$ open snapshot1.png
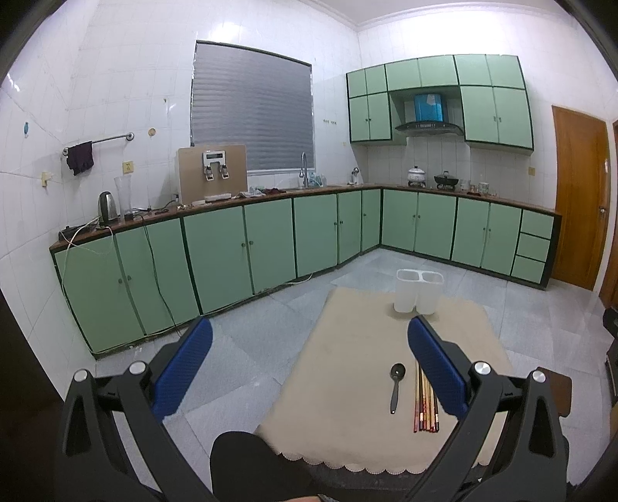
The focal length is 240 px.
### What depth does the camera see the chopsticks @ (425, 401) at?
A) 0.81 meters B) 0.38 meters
B

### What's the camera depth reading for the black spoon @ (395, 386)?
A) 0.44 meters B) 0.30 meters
A

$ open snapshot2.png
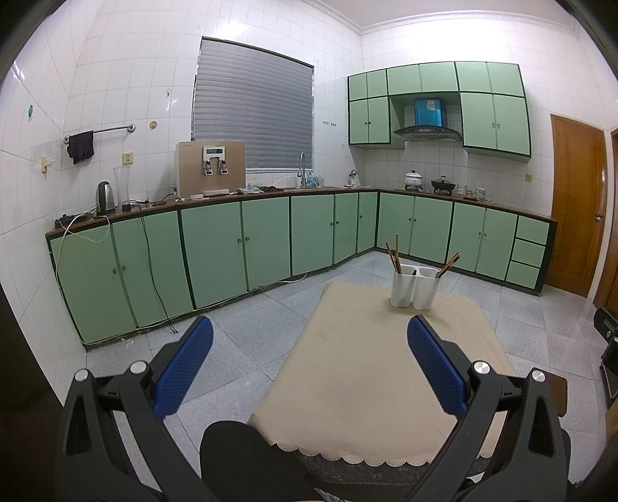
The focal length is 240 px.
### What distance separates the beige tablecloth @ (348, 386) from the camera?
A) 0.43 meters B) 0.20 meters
A

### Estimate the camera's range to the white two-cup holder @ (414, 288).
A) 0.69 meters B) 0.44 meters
A

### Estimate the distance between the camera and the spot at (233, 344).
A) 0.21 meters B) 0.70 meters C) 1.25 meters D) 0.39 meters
C

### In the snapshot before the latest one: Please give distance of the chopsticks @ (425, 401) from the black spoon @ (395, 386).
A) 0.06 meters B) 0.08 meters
B

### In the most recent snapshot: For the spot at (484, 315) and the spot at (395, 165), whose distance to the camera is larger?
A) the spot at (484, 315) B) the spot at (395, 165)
B

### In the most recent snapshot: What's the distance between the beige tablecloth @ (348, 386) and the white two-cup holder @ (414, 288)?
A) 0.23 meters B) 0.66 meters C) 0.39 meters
C

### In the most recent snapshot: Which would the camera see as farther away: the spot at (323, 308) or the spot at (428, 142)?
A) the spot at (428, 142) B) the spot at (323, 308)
A

